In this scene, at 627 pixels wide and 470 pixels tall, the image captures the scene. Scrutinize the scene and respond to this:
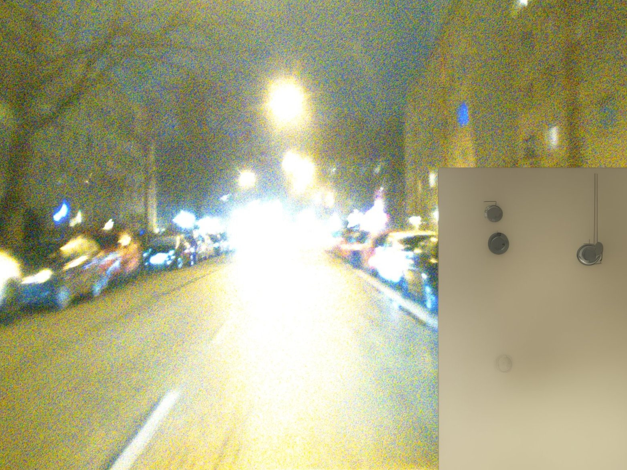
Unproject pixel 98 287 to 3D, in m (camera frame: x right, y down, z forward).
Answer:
(-5.30, 1.24, 15.93)

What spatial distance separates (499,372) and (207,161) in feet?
195

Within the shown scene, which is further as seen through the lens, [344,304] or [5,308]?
[344,304]

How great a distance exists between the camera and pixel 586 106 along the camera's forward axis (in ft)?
90.4

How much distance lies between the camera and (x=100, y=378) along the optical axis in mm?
6768

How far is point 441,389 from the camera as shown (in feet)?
20.9

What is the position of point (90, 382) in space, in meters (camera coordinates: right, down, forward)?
(-2.30, 1.45, 6.67)

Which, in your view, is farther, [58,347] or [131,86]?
[131,86]

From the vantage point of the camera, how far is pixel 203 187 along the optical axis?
215 ft

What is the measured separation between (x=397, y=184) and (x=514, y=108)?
8014 millimetres

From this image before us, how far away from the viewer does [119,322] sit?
10.6 metres

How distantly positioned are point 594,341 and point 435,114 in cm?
4944

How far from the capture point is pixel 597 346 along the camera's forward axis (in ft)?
16.4

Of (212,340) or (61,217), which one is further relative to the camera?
(61,217)

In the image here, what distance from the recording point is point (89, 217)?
5692cm

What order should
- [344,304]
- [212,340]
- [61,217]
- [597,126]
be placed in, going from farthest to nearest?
[61,217] > [597,126] > [344,304] > [212,340]

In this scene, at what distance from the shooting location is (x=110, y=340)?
926cm

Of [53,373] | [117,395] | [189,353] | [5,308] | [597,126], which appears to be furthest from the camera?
[597,126]

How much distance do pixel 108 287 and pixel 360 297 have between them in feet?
20.9

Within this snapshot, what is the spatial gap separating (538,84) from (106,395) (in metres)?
32.1

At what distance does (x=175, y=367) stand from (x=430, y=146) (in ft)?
167

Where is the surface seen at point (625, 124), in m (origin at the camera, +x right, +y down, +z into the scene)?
(11.50, -3.90, 23.85)

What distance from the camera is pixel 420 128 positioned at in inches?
2520
